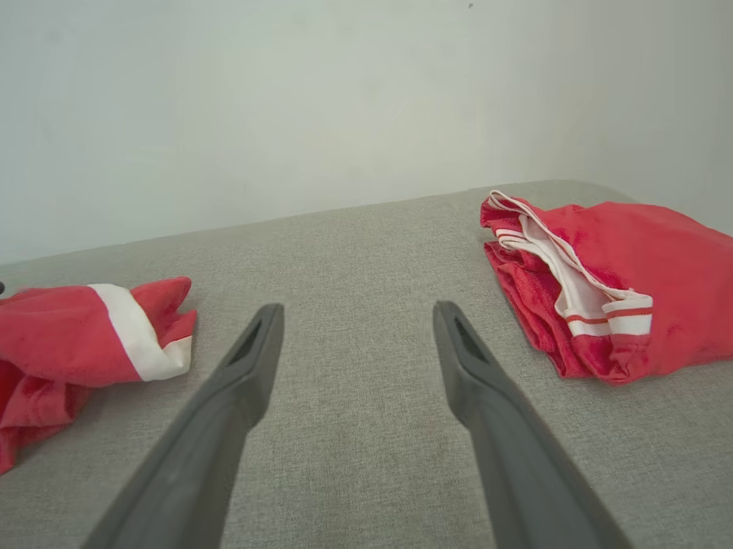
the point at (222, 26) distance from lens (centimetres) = 53.1
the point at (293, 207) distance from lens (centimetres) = 65.8
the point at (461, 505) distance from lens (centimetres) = 16.0
